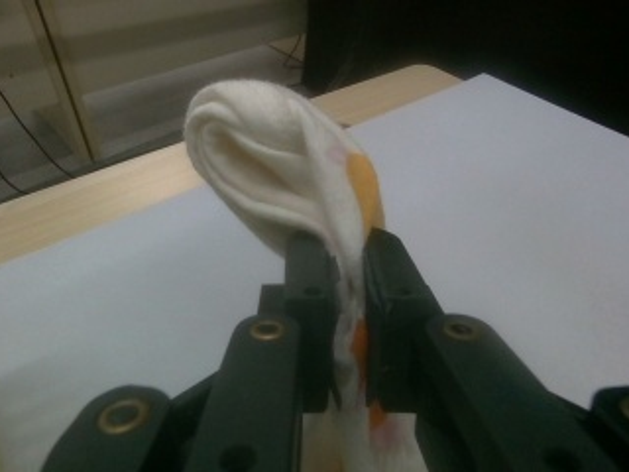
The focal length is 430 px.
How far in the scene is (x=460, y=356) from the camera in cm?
6.4

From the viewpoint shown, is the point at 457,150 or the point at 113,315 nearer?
the point at 113,315

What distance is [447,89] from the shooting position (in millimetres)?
549

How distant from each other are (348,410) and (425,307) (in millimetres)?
30

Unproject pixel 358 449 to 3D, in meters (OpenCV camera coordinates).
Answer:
(0.009, 0.046, 0.091)

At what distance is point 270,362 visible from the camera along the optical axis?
0.06m

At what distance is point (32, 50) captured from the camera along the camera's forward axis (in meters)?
1.11

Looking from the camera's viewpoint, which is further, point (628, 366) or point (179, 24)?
point (179, 24)

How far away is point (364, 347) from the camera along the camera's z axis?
0.291 ft

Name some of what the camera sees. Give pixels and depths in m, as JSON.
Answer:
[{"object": "cloth", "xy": [285, 181], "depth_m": 0.107}]

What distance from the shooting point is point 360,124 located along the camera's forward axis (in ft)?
1.54

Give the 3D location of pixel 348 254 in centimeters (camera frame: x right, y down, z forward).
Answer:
(0.8, 0.4, 9.6)

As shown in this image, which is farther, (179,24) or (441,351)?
(179,24)

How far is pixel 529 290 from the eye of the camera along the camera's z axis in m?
0.32

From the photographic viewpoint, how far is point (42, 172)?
135.2cm

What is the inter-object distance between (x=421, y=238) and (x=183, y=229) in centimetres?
19.2

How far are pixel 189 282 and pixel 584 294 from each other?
292 mm

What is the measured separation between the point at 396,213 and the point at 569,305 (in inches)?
5.75
